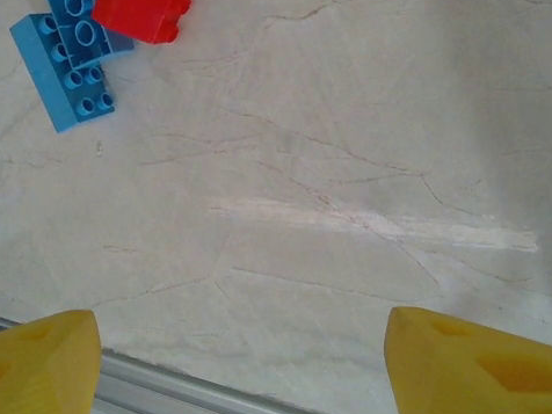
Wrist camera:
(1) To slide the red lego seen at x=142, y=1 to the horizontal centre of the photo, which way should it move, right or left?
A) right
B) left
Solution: A
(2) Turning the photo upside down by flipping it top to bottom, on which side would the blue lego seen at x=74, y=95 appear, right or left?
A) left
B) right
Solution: A
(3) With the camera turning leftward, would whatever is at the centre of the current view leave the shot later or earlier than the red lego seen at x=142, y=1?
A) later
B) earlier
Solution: B
